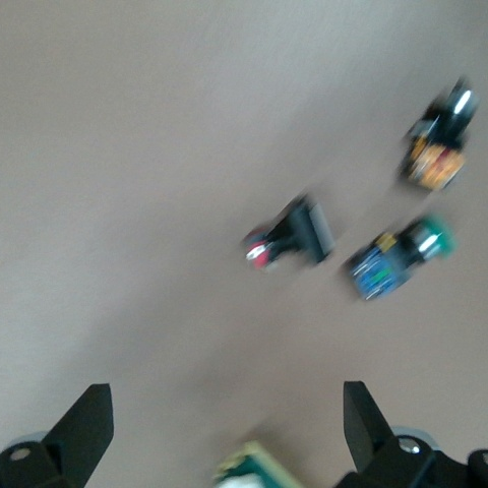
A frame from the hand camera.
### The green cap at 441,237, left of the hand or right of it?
Right, I think.

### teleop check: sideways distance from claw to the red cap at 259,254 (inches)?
It comes to 0.6 in right.

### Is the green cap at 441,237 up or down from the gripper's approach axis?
It's up.

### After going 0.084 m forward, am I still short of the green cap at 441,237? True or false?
True

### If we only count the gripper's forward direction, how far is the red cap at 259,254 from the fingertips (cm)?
Approx. 16.0 cm.

